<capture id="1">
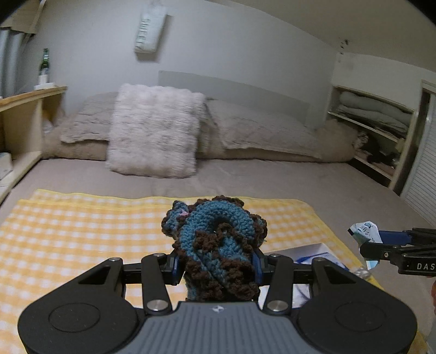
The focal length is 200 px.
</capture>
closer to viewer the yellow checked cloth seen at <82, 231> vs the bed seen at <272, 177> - The yellow checked cloth.
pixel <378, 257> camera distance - 5.9 inches.
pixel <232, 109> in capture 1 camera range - 41.3 inches.
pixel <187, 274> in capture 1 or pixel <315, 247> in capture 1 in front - Pixel <187, 274> in capture 1.
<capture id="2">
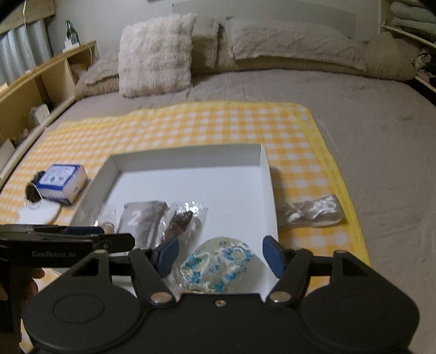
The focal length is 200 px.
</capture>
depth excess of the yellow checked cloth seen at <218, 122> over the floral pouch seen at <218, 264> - 11.6 inches.
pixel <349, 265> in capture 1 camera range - 18.3 inches.
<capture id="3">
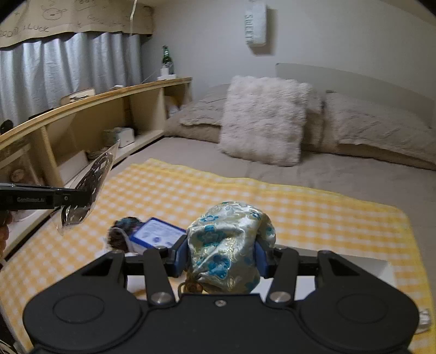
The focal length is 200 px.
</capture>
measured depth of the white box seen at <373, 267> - 11.6 inches.
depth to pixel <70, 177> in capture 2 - 14.0 inches.
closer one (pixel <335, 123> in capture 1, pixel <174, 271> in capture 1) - Pixel <174, 271> in capture 1.
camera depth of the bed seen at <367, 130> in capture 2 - 17.1 inches.
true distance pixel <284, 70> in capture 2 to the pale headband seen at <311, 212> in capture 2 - 30.4 inches.
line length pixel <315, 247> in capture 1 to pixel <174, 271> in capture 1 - 18.1 inches.
